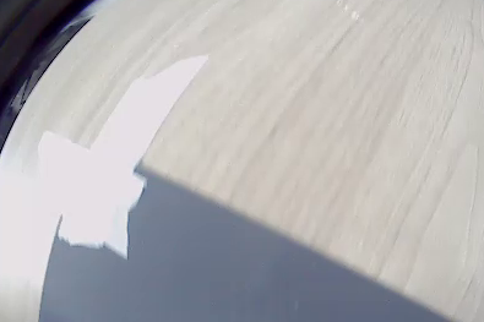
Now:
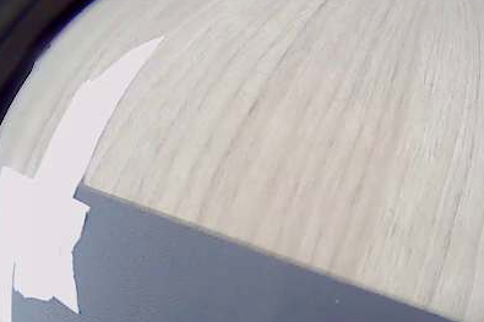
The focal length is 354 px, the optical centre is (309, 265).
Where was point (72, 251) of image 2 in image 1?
[128, 212]
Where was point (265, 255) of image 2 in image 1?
[270, 231]
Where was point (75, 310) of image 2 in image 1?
[122, 256]
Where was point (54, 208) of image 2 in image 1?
[111, 178]
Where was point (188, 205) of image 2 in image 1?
[222, 192]
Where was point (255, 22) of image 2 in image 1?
[281, 58]
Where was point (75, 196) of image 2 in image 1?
[135, 171]
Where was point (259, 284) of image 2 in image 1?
[263, 249]
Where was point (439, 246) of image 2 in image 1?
[388, 240]
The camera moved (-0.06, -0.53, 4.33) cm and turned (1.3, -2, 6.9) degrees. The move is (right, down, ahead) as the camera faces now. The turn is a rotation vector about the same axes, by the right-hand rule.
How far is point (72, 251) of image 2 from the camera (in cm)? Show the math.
In image 1: (128, 212)
Lens distortion: too large to triangulate
Estimated depth ≈ 7.3 cm
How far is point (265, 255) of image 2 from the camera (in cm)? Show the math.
In image 1: (270, 231)
Lens distortion: small
Corrected for the turn = (270, 231) rotated by (-1.3, 2, -6.9) degrees = (279, 243)
Parallax in x = 279 − 265 = 14 px
Pixels from centre = 279 − 309 = -30 px
Depth = (focal length × move right − pixels from centre × move ahead) / parallax = (354 × (-0.06) − (-30) × 4.33) / 14 = (-21.24 − (-129.9)) / 14 = 108.66 / 14 = 7.8 cm
